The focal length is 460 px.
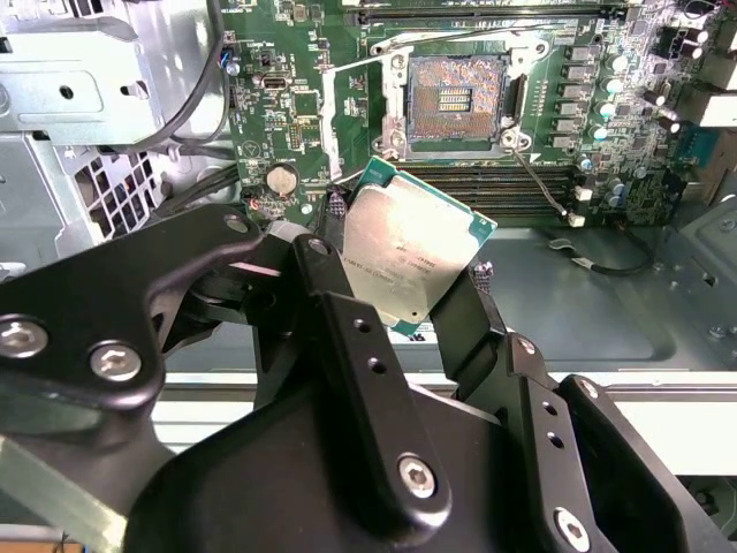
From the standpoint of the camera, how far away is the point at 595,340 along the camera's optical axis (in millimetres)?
243

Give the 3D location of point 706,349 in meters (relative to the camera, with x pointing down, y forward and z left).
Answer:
(0.039, 0.230, -0.174)

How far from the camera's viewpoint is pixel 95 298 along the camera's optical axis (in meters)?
0.07

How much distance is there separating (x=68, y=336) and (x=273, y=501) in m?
0.04

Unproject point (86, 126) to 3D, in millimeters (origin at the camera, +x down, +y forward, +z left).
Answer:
(-69, 212, 132)

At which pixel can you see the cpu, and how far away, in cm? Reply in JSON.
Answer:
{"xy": [409, 247], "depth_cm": 14.7}

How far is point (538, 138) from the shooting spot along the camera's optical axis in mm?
293

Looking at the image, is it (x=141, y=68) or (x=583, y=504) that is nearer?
(x=583, y=504)

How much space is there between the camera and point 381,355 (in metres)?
0.09

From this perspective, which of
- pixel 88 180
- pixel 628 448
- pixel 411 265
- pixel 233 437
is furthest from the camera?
pixel 88 180

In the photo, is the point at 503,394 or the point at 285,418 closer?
the point at 285,418

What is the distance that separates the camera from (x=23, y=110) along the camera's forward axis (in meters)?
0.21

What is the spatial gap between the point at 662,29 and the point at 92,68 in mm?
298

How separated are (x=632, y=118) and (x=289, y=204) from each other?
0.759 ft

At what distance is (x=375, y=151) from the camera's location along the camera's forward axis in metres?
0.30

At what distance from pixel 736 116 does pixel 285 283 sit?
11.17 inches

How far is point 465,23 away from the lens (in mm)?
255

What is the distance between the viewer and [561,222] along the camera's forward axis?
1.066ft
